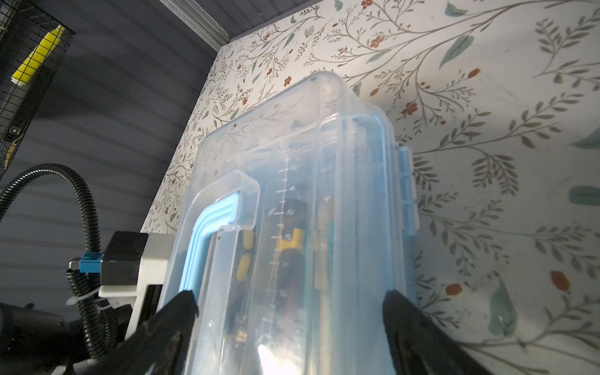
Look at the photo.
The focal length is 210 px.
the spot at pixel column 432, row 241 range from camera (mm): 160
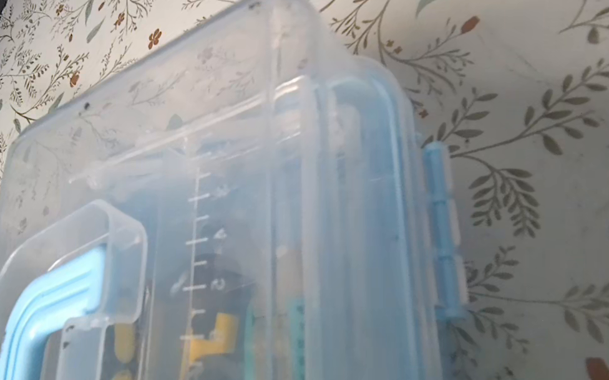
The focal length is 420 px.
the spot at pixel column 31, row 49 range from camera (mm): 483
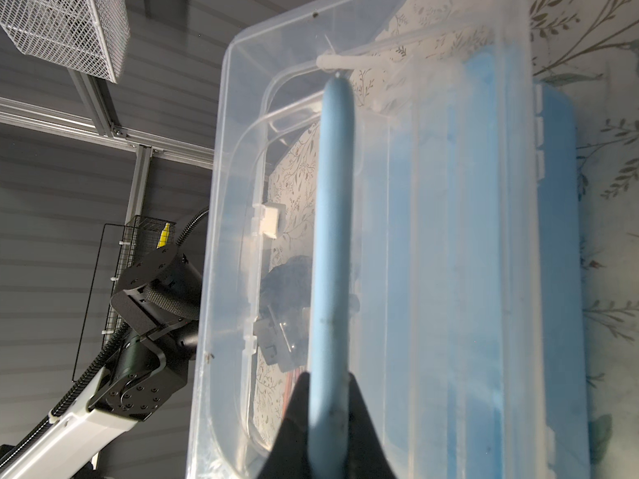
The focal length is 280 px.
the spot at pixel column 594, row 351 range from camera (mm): 166
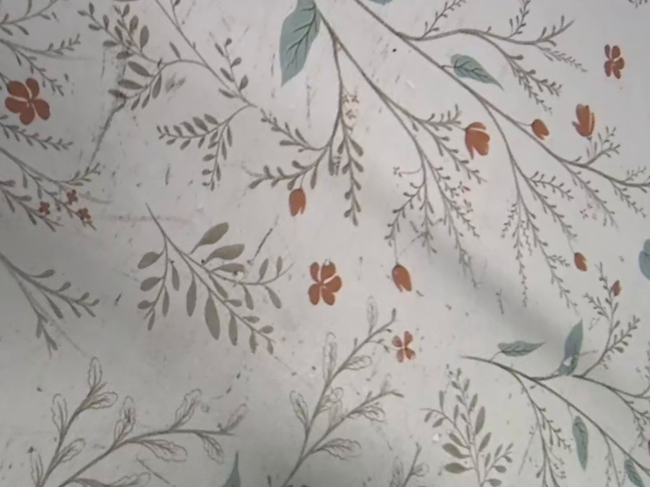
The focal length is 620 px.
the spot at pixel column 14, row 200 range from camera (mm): 183
